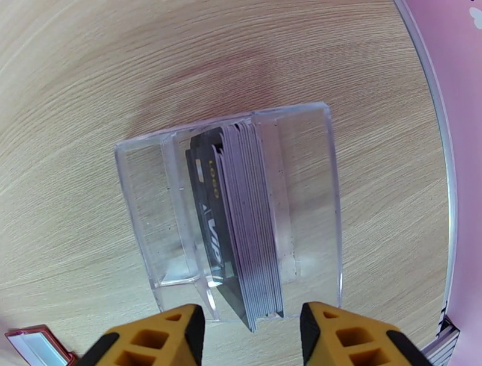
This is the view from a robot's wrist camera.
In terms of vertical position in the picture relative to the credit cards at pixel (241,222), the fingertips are further down.
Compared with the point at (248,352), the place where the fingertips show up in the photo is higher.
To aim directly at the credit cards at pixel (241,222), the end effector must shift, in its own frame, up.
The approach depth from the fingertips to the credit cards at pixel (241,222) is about 24 millimetres.
